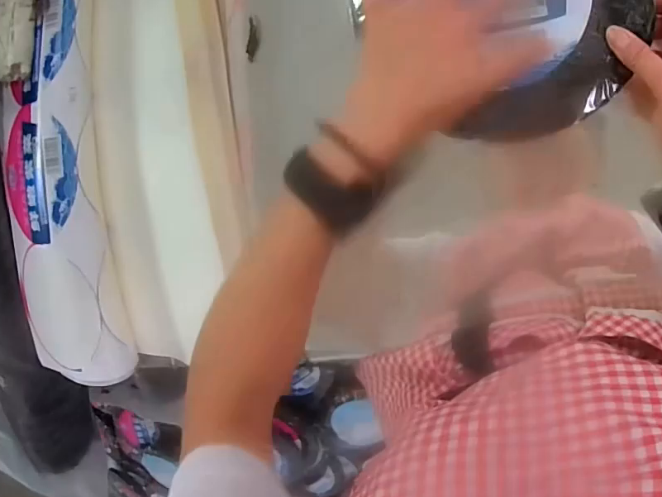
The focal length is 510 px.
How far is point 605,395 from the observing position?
205 mm

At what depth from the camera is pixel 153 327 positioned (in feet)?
1.721

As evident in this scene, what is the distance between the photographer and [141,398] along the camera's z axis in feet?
2.464

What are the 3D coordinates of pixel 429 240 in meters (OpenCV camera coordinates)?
(0.106, -0.009, 0.542)

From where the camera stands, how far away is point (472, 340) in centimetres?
36.4

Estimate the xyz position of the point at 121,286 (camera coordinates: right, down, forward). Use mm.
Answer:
(-234, 38, 525)

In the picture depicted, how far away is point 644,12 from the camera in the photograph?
10.03 inches

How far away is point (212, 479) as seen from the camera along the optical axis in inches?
10.09

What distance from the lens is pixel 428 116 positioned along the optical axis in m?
0.293

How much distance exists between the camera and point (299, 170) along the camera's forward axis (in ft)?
1.043

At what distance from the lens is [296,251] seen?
0.990ft
